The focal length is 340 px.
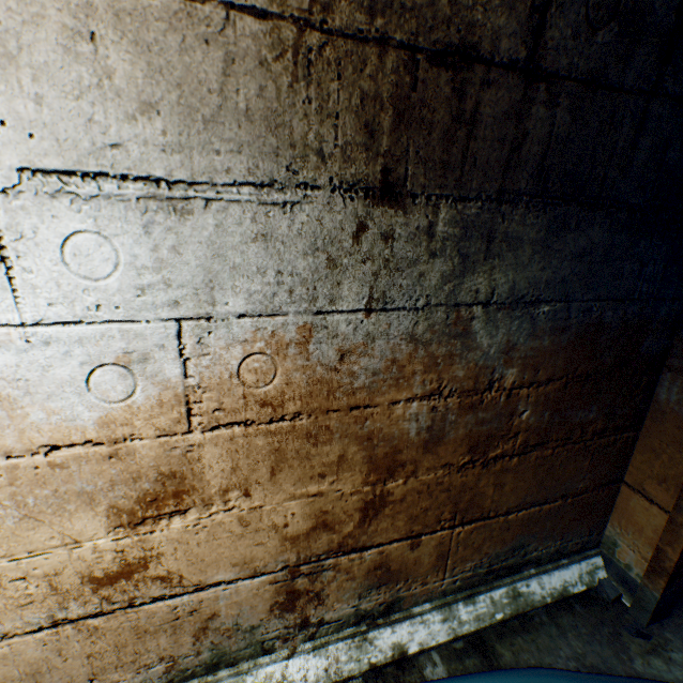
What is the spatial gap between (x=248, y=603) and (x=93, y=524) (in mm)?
648

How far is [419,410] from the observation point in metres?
1.23

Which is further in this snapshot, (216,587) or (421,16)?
(216,587)

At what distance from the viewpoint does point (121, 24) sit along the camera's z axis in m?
0.68

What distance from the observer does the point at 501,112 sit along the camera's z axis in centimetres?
97

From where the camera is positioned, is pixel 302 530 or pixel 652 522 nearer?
pixel 302 530

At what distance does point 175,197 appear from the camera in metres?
0.81

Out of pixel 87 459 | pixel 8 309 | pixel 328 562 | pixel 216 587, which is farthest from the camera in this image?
pixel 328 562

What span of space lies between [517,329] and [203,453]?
1146 millimetres

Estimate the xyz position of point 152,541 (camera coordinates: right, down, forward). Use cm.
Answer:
(-59, 63, 108)

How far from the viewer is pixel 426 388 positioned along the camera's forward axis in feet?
3.97

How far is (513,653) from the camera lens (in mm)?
1580

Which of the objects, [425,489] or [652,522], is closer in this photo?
[425,489]

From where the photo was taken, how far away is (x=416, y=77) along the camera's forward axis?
2.86 ft

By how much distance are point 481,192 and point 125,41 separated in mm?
937

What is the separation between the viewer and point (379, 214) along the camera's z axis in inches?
38.0

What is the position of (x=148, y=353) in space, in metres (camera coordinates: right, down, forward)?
(-0.51, 0.03, 0.90)

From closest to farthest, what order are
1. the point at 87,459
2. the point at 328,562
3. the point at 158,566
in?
1. the point at 87,459
2. the point at 158,566
3. the point at 328,562

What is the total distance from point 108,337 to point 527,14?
4.42 feet

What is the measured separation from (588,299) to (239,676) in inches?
79.1

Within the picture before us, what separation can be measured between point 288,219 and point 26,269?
0.60 metres

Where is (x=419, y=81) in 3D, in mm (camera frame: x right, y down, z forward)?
(199, -664, 876)

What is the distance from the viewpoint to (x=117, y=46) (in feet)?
2.26
